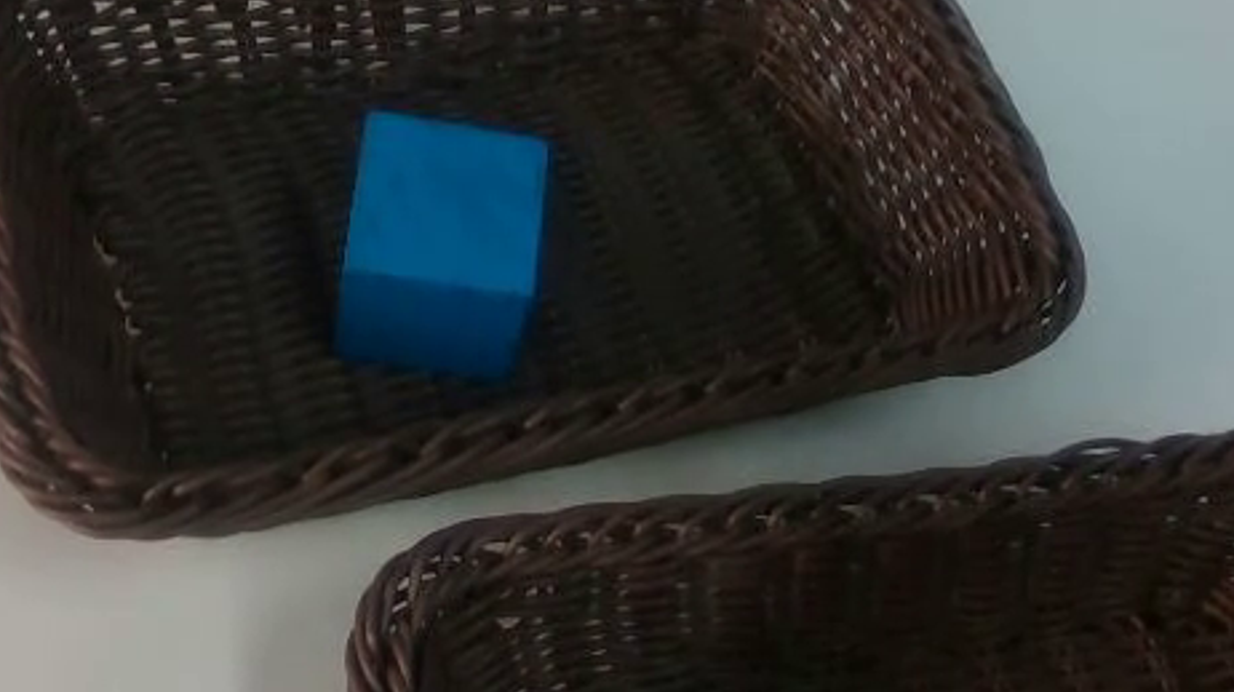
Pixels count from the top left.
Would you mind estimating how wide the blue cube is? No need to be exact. 5 cm.
